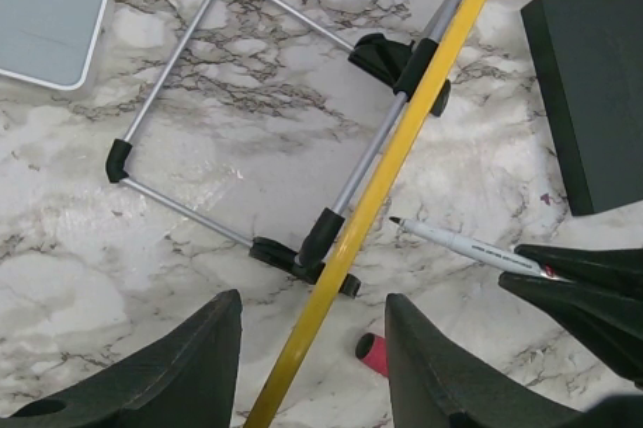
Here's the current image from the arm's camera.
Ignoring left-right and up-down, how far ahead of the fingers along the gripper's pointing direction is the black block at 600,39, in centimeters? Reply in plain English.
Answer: The gripper's remaining advance to be level with the black block at 600,39 is 27.2 centimeters.
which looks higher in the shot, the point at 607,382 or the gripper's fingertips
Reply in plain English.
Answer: The gripper's fingertips are higher in the shot.
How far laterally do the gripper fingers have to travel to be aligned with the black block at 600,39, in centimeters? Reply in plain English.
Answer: The left-right offset of the black block at 600,39 with respect to the end effector is 19.3 centimeters to the right.
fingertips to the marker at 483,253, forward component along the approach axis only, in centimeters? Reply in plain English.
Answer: The approach depth from the fingertips to the marker at 483,253 is about 8.9 centimeters.
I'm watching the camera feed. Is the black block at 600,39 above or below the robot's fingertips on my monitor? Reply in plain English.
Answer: The black block at 600,39 appears above the robot's fingertips in the camera image.
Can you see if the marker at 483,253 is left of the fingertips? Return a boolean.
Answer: false
